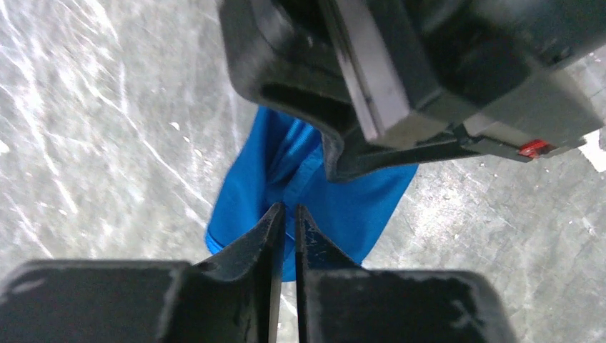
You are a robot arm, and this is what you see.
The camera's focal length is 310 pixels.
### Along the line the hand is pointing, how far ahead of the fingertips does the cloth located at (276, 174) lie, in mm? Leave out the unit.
25

